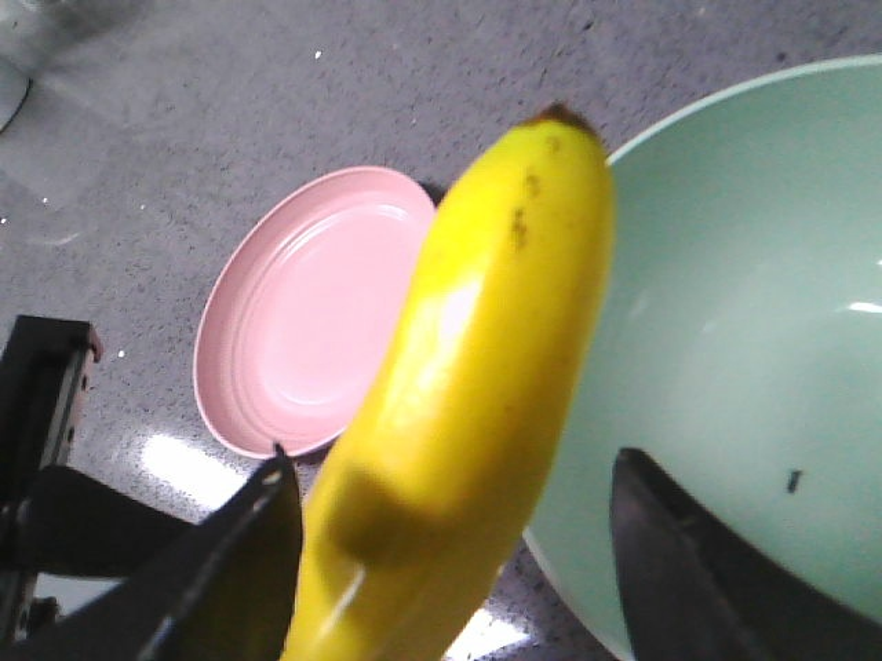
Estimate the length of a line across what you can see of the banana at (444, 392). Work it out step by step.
Actual size ~ 3.3 cm
Opposite edges: (383, 364), (555, 442)
Apparent size = sqrt((555 - 383)**2 + (442 - 364)**2) = 189 px
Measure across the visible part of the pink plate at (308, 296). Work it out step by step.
Actual size ~ 19.2 cm
Opposite edges: (244, 453), (361, 167)
Apparent size = sqrt((361 - 244)**2 + (453 - 167)**2) = 309 px
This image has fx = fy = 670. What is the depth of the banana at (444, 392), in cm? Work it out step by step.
Distance = focal length * actual size / apparent size = 670 * 3.3 / 189 = 11.7 cm
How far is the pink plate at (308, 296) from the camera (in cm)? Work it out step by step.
Distance = focal length * actual size / apparent size = 670 * 19.2 / 309 = 41.6 cm
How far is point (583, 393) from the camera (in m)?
0.256
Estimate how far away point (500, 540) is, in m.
0.118
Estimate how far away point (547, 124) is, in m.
0.120
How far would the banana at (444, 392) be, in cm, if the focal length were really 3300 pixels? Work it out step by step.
Distance = focal length * actual size / apparent size = 3300 * 3.3 / 189 = 57.6 cm
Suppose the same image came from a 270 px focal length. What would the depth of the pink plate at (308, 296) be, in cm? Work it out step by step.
Distance = focal length * actual size / apparent size = 270 * 19.2 / 309 = 16.8 cm
